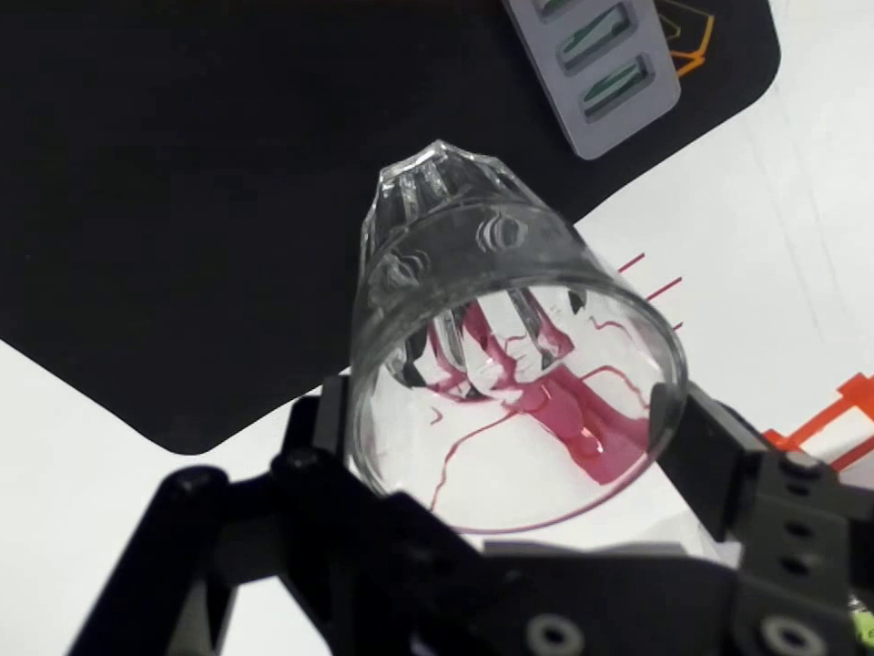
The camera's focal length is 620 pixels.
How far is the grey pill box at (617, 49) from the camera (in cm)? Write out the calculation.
Real size ≈ 5.2 cm
Edge pixels: (541, 83), (662, 29)
Apparent size = √((662 − 541)² + (83 − 29)²) = 133 px
Distance = focal length × real size ÷ apparent size = 620 × 5.2 ÷ 133 = 24.2 cm
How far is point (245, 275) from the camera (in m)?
0.303
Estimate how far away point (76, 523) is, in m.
0.395
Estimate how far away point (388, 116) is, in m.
0.266
